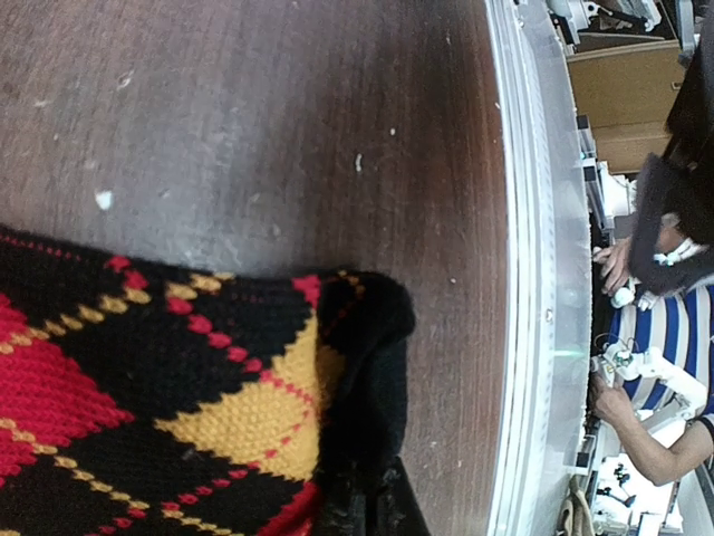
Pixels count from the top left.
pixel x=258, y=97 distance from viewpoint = 7.6 cm
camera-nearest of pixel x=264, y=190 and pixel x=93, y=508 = pixel x=93, y=508
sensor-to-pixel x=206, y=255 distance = 6.7 cm
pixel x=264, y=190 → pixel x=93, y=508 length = 7.0 cm
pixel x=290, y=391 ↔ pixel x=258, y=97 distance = 6.3 cm
